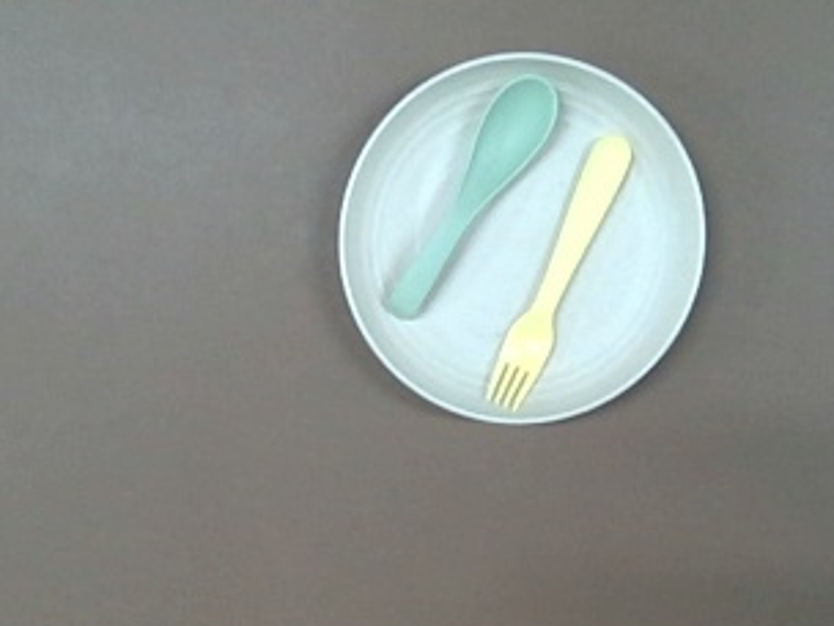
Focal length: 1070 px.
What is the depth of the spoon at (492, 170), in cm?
58.0
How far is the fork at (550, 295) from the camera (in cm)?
59.2
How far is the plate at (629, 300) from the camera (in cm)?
59.1
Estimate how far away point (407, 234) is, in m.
0.606
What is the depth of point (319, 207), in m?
0.608
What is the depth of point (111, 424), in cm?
63.4
